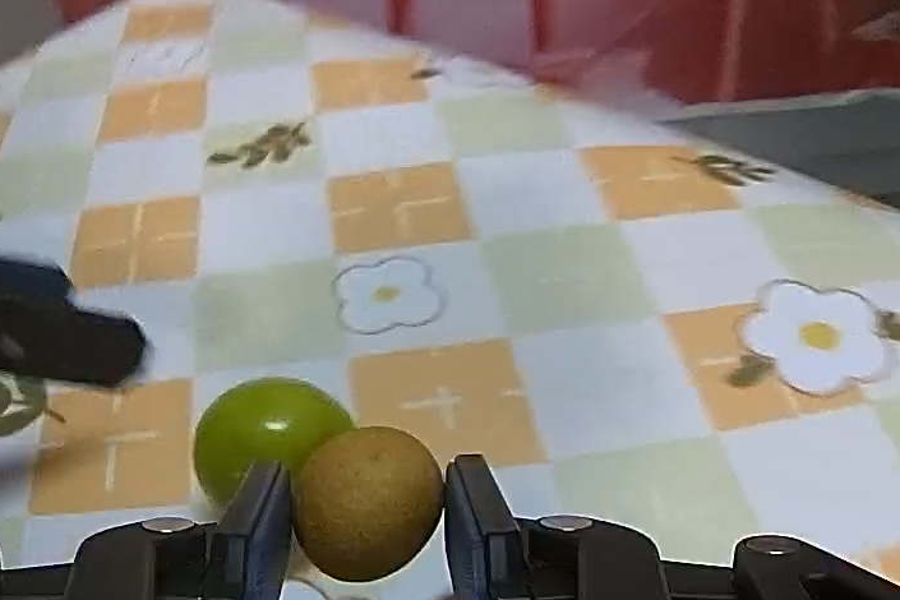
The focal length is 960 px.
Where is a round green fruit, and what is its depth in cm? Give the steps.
Pixel: (272, 418)
Edges: (193, 462), (336, 401)
Size in pixels = √((336 − 193)² + (462 − 401)²) = 155 px
Physical size ≈ 4.4 cm
Depth = focal length × physical size / size in pixels = 960 × 4.4 / 155 = 27.3 cm
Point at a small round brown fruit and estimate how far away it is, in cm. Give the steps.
Pixel: (364, 498)
Edges: (367, 427), (367, 580)
Size in pixels = 580 − 427 = 153 px
Physical size ≈ 2.2 cm
Depth = focal length × physical size / size in pixels = 960 × 2.2 / 153 = 13.8 cm
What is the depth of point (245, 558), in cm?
10.0
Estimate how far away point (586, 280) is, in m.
0.340
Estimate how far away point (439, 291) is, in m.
0.344
